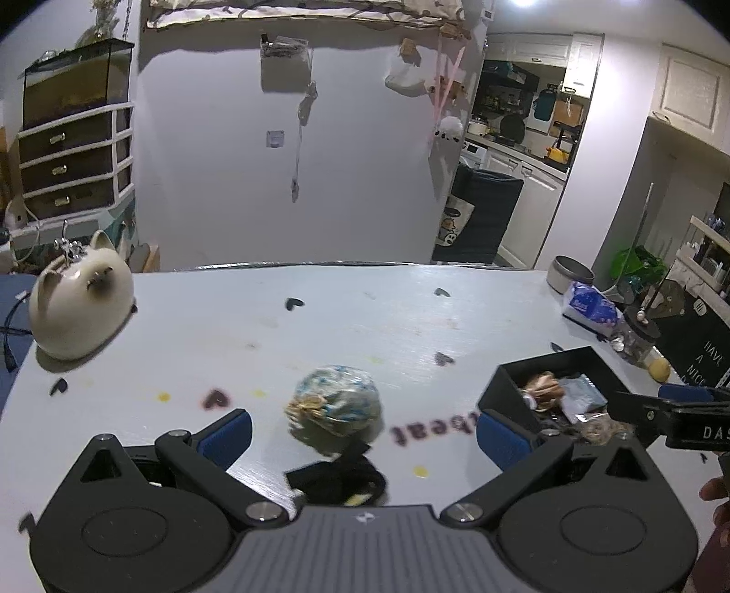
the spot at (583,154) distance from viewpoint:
1.535 m.
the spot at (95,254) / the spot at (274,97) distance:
0.800 m.
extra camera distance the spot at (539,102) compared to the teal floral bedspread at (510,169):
No teal floral bedspread visible.
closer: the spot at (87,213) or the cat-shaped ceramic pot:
The cat-shaped ceramic pot.
